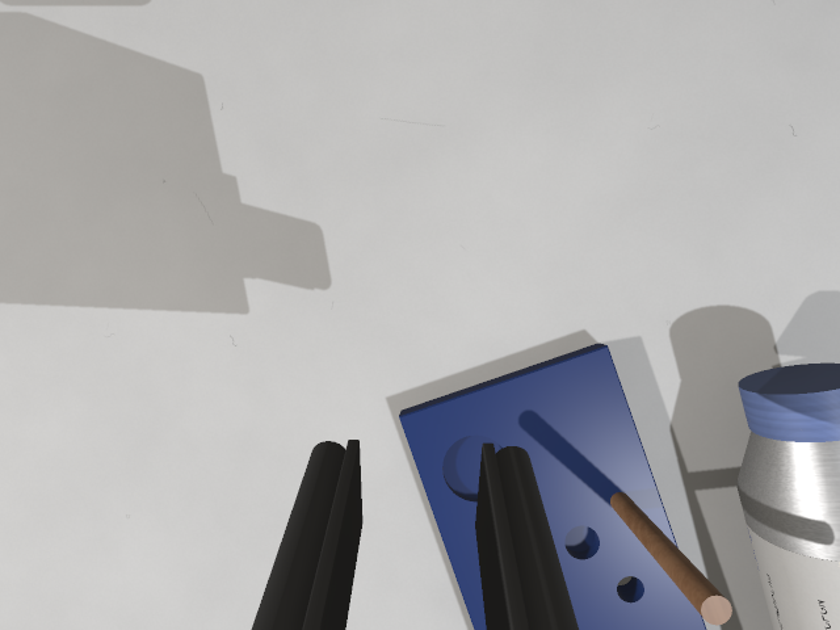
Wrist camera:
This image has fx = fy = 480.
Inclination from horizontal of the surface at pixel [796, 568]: 63°
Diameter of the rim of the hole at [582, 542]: 11 millimetres
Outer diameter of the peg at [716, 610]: 6 millimetres
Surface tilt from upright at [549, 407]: 90°
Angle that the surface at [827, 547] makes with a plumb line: 49°
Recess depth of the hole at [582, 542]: 5 millimetres
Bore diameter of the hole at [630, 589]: 9 millimetres
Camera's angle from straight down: 3°
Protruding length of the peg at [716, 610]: 53 millimetres
